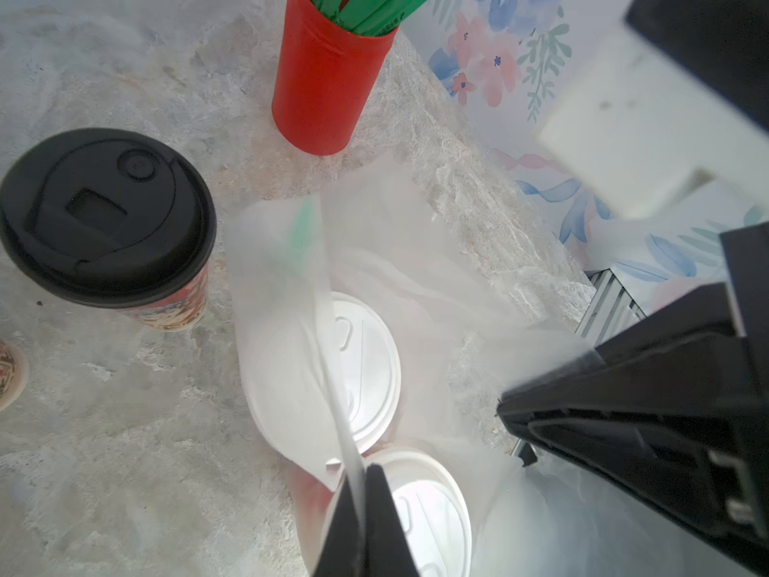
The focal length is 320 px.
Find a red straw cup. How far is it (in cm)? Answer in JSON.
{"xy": [331, 61], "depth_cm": 30.4}
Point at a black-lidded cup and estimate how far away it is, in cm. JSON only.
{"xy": [106, 221], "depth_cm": 14.7}
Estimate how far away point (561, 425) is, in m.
0.125
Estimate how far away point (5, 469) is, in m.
0.241
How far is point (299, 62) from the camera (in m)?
0.320
